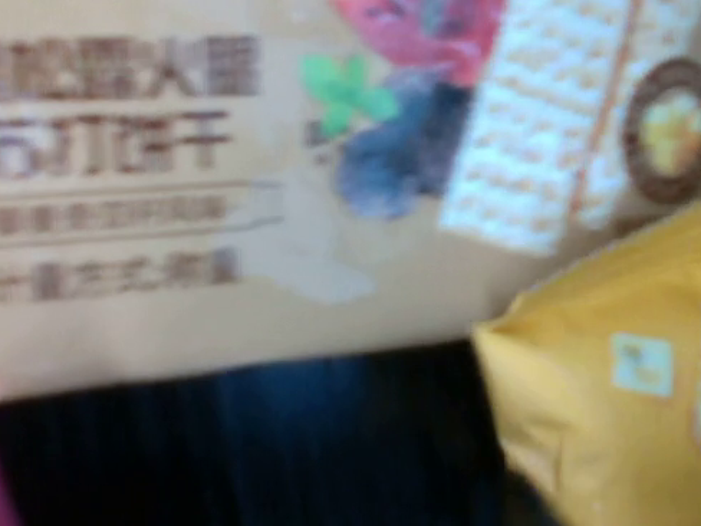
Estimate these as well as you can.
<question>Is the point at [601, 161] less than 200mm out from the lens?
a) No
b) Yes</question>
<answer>b</answer>
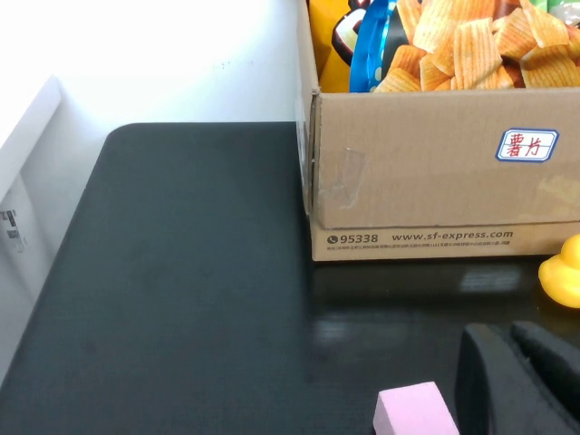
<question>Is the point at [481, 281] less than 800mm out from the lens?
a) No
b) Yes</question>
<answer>b</answer>
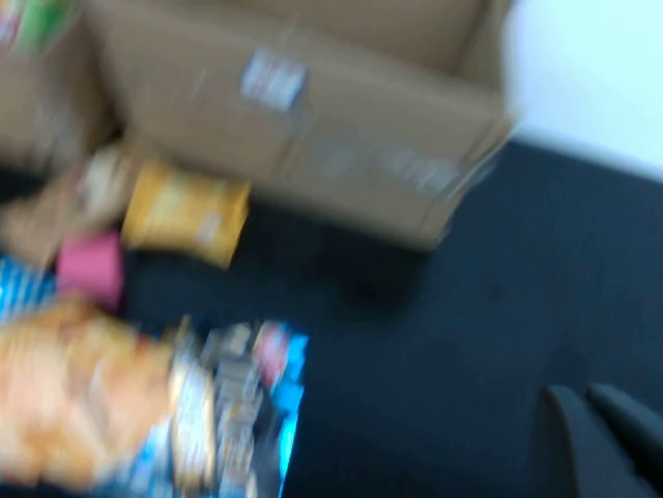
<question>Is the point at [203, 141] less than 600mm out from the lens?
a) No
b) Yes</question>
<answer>b</answer>
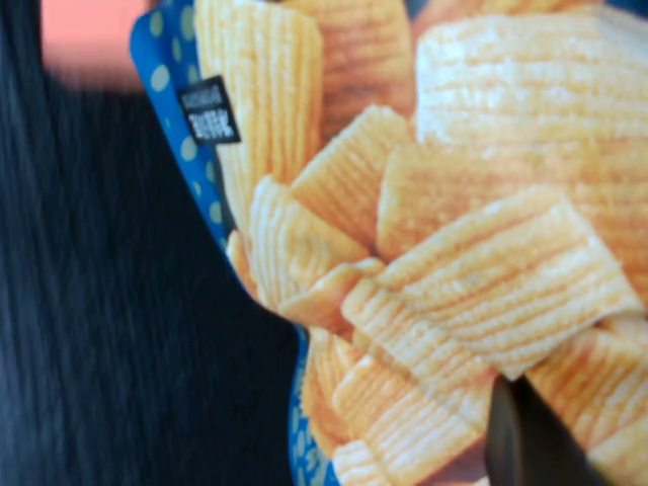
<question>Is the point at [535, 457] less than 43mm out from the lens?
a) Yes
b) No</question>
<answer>b</answer>
